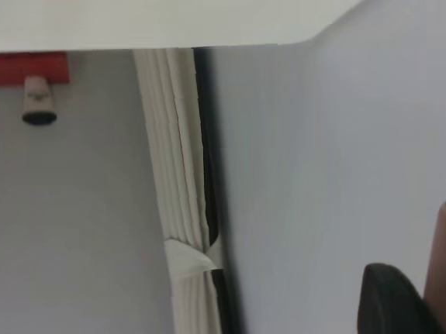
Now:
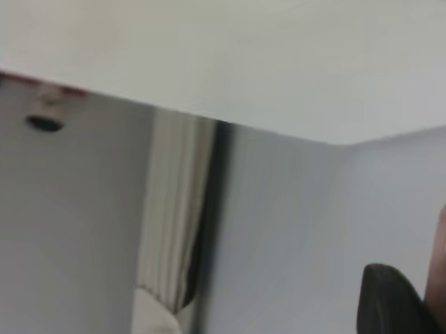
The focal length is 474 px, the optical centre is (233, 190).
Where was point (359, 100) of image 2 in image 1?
out of view
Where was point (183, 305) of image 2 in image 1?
[210, 243]
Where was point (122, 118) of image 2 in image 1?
[107, 94]
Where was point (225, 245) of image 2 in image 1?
[232, 177]
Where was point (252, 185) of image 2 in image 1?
[240, 114]
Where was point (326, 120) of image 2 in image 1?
[279, 16]
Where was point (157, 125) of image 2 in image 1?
[142, 91]
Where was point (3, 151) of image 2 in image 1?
[10, 152]
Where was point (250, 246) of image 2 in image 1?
[252, 167]
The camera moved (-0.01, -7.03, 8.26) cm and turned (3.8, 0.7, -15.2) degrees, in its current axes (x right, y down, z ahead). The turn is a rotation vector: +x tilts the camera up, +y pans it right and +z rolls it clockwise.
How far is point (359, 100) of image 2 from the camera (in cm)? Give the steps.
Match in image 1: out of view, so can't triangulate
Depth by eye ≈ 38.6 cm
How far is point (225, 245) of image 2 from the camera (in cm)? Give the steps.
Match in image 1: (232, 177)
Lens distortion: small
Corrected for the turn = (232, 177) rotated by (-3.8, -0.7, 15.2) degrees = (226, 208)
Parallax in y = 208 - 245 = -37 px
Pixels from centre = 208 - 190 = 18 px
Depth = (focal length * move down - pixels from centre * move ahead) / parallax = (474 * (-7.03) - 18 * 8.26) / (-37) = (-3332.22 - 148.68) / (-37) = -3480.9 / (-37) = 94.1 cm
